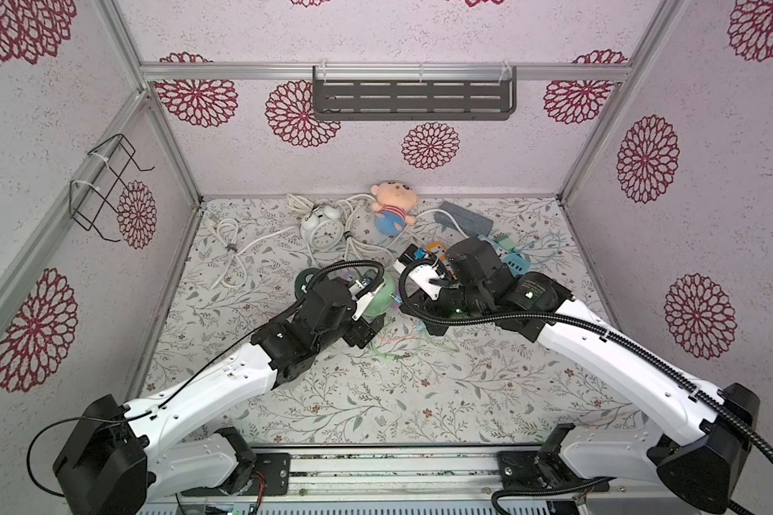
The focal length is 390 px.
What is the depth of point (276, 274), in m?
1.057
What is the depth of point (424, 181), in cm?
125.3
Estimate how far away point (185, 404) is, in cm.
46.3
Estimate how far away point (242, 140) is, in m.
1.119
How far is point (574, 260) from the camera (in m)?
1.088
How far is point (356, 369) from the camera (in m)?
0.893
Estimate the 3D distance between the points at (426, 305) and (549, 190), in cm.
86.7
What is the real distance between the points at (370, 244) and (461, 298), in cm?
53.1
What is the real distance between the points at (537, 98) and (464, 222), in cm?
37.7
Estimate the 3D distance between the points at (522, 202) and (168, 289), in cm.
108.4
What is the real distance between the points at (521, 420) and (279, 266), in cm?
69.0
